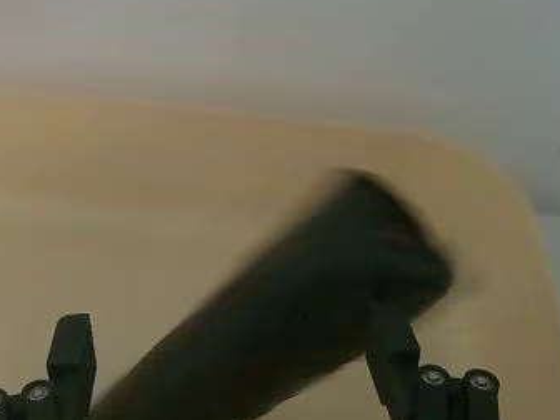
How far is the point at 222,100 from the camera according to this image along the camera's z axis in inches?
14.86

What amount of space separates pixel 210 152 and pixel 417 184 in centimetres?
10.9

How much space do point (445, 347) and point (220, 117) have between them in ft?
0.523

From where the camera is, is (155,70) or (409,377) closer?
(409,377)

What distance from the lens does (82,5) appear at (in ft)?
1.122

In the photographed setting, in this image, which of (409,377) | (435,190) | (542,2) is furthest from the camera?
(435,190)

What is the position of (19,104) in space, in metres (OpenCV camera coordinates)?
(-0.139, -0.057, 0.336)

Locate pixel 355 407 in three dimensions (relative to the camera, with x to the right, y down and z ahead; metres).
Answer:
(0.034, 0.091, 0.311)

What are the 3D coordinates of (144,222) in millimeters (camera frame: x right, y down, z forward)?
(-79, 7, 372)

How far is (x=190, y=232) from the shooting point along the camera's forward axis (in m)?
0.371

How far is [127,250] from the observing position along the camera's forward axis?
0.359 metres

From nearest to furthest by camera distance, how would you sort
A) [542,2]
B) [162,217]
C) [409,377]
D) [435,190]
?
[409,377]
[542,2]
[435,190]
[162,217]

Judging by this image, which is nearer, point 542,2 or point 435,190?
point 542,2

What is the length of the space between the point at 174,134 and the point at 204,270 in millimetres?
76

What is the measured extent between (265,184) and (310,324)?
0.198m

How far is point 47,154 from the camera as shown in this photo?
357mm

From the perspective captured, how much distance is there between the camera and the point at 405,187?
35.0 centimetres

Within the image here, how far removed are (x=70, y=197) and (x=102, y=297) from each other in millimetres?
71

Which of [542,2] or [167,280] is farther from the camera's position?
[167,280]

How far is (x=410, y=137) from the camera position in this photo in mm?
330

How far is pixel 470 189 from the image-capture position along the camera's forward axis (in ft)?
1.106

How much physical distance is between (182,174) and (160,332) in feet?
0.292

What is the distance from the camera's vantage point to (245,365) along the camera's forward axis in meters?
0.171
